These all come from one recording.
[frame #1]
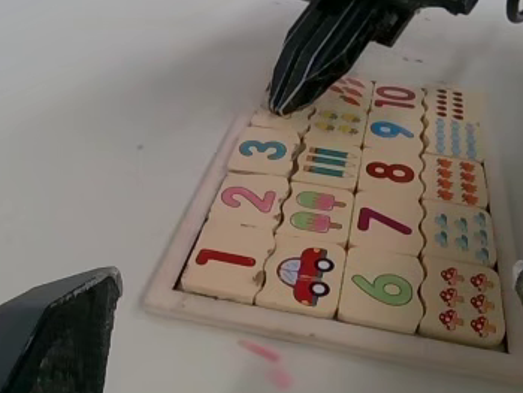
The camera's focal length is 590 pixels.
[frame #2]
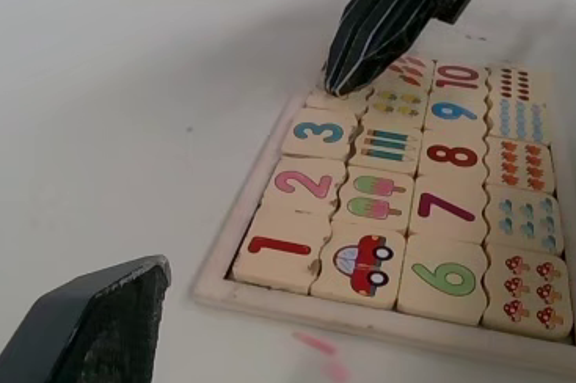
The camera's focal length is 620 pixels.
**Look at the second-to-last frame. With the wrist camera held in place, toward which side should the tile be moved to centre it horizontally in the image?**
left

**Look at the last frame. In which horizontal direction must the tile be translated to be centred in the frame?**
left

